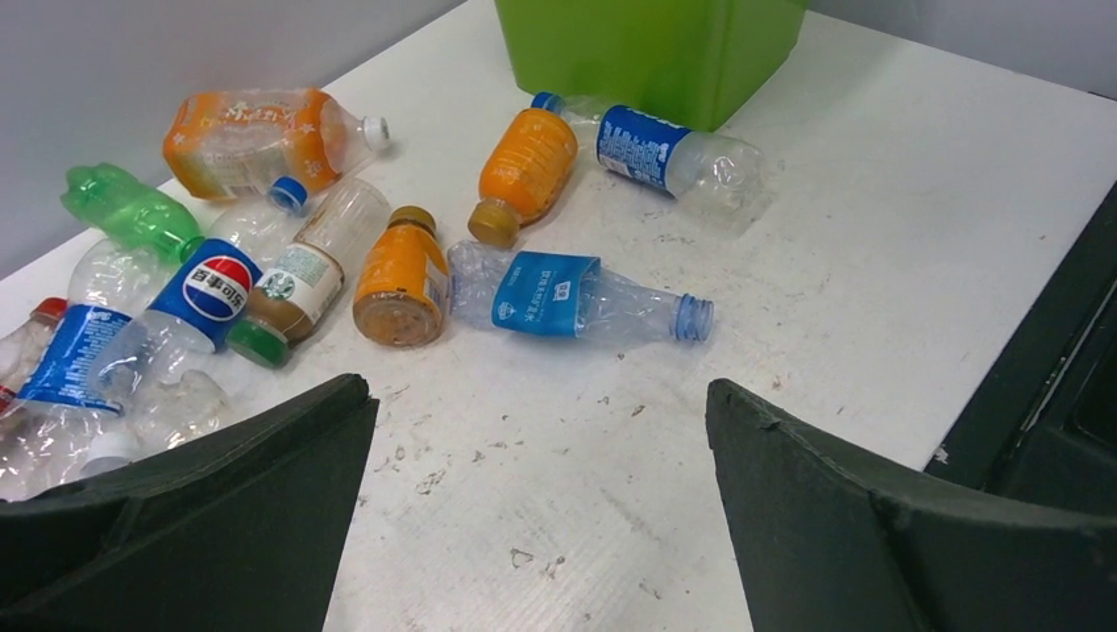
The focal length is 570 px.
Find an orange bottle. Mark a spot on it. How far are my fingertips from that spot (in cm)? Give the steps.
Where the fingertips would meet: pixel (535, 387), depth: about 14.9 cm
Orange bottle: pixel (524, 171), depth: about 46.0 cm
Forward = object depth - fingertip depth = 46.0 - 14.9 = 31.1 cm
Right of the fingertips: about -1.9 cm
Down from the fingertips: about -13.9 cm
Distance = sqrt(forward^2 + right^2 + down^2) = sqrt(31.1^2 + (-1.9)^2 + (-13.9)^2) = 34.1 cm
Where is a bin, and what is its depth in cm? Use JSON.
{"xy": [676, 58], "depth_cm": 45.4}
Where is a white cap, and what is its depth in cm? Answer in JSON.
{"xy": [374, 125], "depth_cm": 54.6}
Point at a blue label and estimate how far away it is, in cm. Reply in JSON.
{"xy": [536, 292], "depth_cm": 41.6}
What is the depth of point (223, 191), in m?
0.538
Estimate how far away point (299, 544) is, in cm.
10.7
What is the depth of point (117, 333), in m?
0.416
